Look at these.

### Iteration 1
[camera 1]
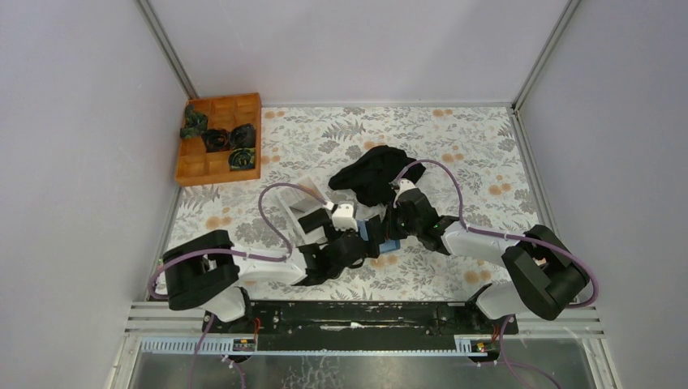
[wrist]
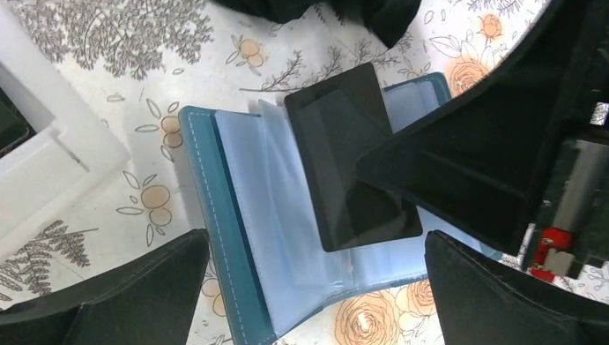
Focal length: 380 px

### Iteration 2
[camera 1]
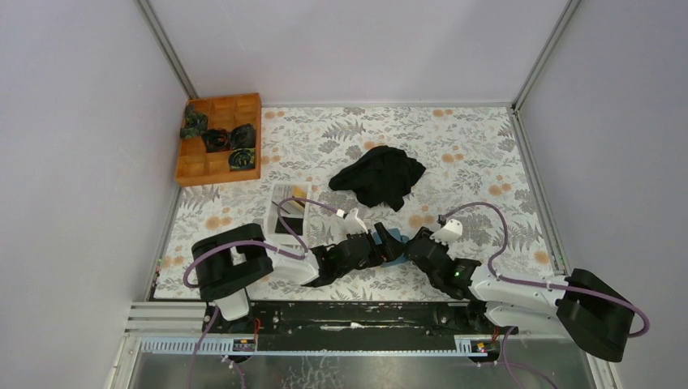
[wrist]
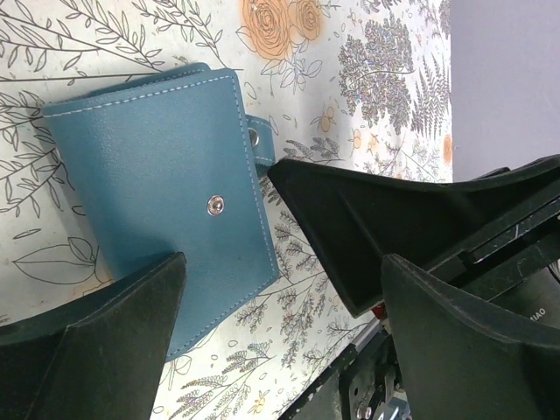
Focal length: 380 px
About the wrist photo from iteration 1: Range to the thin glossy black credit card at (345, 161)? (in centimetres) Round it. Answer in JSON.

{"estimate_cm": 19}

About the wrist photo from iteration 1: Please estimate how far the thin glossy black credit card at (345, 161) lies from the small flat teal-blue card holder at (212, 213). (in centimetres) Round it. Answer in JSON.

{"estimate_cm": 7}

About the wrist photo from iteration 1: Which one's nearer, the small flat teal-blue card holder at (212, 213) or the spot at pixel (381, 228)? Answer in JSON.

{"estimate": "small flat teal-blue card holder at (212, 213)"}

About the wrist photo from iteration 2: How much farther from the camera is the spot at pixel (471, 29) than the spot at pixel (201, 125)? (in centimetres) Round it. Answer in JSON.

{"estimate_cm": 35}

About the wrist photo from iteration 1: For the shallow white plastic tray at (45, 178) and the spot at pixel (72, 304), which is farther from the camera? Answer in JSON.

{"estimate": "shallow white plastic tray at (45, 178)"}

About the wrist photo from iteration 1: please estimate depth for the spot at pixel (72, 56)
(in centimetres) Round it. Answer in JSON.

{"estimate_cm": 18}

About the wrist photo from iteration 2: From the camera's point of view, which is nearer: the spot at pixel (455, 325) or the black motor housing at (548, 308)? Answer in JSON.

{"estimate": "spot at pixel (455, 325)"}

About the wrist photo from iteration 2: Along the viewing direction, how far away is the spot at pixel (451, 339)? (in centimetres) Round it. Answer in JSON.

{"estimate_cm": 9}

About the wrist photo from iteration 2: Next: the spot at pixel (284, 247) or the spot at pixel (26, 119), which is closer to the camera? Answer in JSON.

{"estimate": "spot at pixel (26, 119)"}

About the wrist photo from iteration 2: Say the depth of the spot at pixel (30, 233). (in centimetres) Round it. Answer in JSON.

{"estimate_cm": 12}

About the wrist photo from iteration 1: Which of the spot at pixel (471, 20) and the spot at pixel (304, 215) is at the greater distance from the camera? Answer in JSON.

{"estimate": "spot at pixel (471, 20)"}

